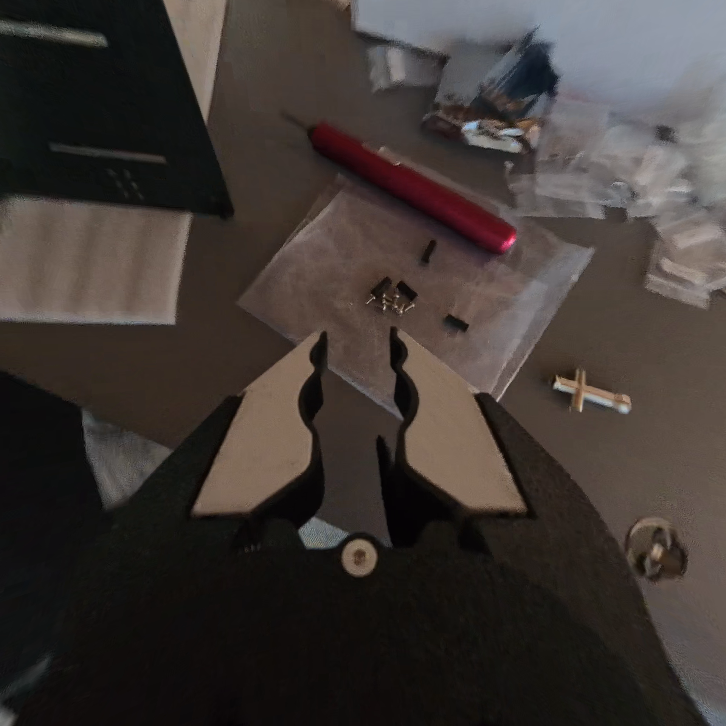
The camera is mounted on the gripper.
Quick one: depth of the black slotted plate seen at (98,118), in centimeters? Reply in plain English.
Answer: Measured from the camera, the black slotted plate seen at (98,118) is 16.9 cm away.
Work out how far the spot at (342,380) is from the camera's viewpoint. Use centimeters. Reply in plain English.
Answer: The distance from the camera to the spot at (342,380) is 20.0 cm.
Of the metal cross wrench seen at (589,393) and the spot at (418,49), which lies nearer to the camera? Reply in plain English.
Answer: In the depth comparison of the metal cross wrench seen at (589,393) and the spot at (418,49), the closer one is the metal cross wrench seen at (589,393).
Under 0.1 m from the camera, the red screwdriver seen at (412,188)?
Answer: no
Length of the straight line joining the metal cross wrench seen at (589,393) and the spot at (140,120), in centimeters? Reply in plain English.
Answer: The direct distance between the metal cross wrench seen at (589,393) and the spot at (140,120) works out to 30.6 cm.
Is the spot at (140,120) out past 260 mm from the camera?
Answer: no
